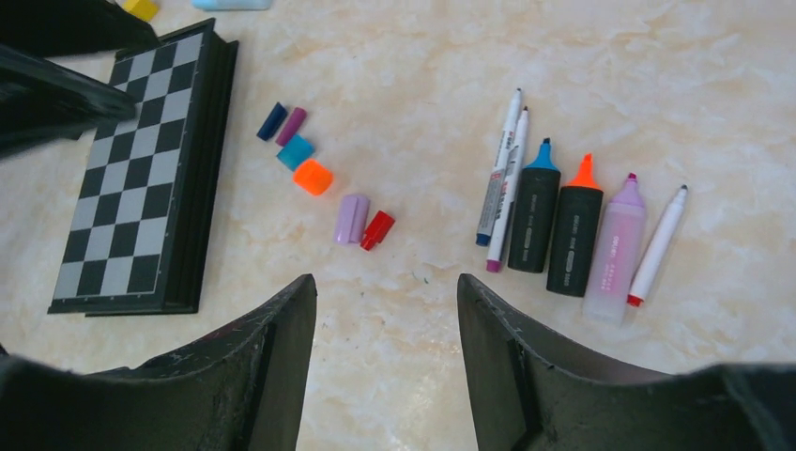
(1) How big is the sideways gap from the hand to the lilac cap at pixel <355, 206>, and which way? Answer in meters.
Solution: 0.031 meters to the left
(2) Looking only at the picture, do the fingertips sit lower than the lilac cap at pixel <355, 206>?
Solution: yes
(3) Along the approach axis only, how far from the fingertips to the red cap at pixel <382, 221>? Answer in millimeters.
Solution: 134 millimeters
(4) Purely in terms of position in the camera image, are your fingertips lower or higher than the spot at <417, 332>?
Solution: higher
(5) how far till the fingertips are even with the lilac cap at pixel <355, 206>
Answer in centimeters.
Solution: 14.9 centimeters
